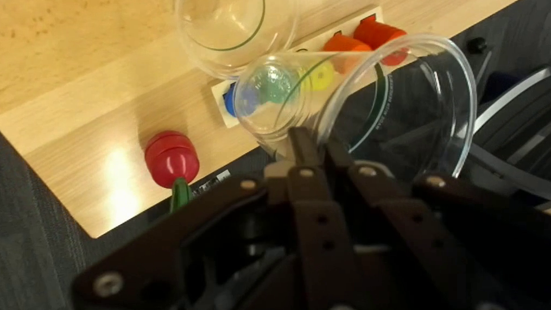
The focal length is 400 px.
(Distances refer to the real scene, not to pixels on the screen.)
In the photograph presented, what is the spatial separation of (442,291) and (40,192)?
1366 millimetres

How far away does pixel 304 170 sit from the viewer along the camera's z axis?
0.420ft

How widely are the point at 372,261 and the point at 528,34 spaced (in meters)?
2.418

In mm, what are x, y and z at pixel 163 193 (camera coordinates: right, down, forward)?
(-127, 43, 445)

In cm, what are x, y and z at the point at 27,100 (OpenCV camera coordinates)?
(-22.1, -4.8, 34.1)

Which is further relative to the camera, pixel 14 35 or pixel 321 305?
pixel 14 35

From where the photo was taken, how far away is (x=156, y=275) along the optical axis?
83mm

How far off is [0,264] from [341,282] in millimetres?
1529

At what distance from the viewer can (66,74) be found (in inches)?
13.60

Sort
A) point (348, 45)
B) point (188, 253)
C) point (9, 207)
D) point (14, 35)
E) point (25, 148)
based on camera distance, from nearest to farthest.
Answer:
point (188, 253) < point (14, 35) < point (25, 148) < point (348, 45) < point (9, 207)

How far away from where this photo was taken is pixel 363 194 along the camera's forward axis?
116 mm

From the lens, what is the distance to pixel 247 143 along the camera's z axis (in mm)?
461

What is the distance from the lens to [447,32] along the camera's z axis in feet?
1.729

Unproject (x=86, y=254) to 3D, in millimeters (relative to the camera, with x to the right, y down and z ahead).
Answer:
(-670, 352, 1383)

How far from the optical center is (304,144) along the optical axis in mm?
152

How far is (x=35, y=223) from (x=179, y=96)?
1.117 metres

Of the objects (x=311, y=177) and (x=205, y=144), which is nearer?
(x=311, y=177)

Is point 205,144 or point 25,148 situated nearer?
point 25,148

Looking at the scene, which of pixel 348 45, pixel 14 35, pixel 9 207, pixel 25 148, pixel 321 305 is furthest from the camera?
pixel 9 207

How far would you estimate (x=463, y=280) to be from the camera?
0.080m

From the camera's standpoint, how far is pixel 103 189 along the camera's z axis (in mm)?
409

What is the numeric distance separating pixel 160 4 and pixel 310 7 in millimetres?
158

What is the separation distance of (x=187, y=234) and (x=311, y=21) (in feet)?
1.234
